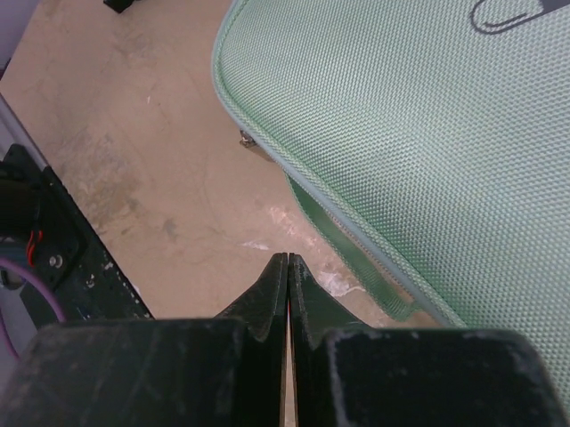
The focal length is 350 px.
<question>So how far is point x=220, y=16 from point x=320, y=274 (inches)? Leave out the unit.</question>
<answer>9.7</answer>
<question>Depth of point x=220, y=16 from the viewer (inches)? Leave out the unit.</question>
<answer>12.3</answer>
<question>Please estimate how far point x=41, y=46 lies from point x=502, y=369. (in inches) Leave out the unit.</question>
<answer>23.3</answer>
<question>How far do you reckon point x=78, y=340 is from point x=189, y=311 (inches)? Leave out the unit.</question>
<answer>10.9</answer>
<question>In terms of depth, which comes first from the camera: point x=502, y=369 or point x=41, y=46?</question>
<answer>point x=502, y=369</answer>
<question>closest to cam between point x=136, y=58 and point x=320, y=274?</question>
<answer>point x=320, y=274</answer>
